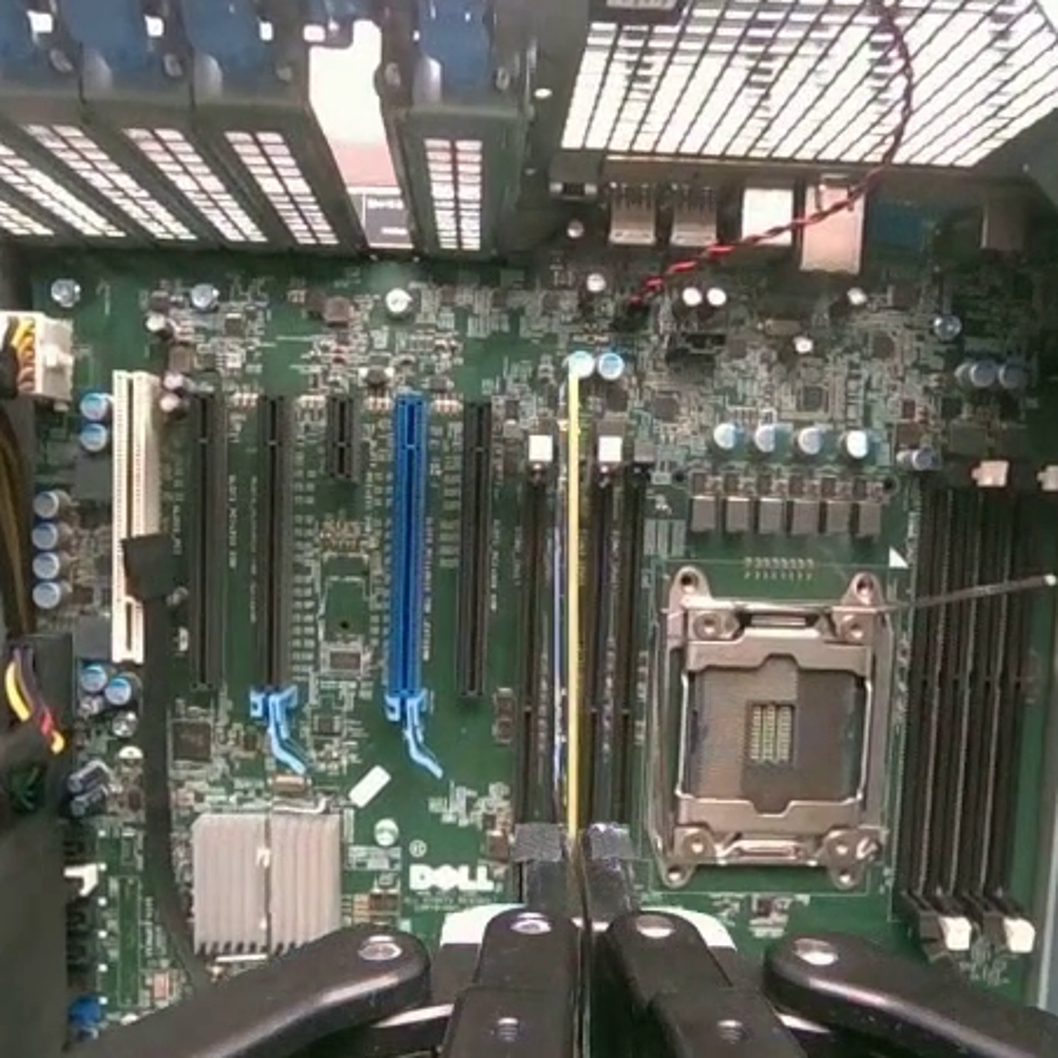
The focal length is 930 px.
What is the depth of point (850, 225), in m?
0.255
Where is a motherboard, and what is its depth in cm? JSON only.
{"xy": [445, 534], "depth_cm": 28.7}
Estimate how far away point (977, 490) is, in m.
0.286
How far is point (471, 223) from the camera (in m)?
0.244
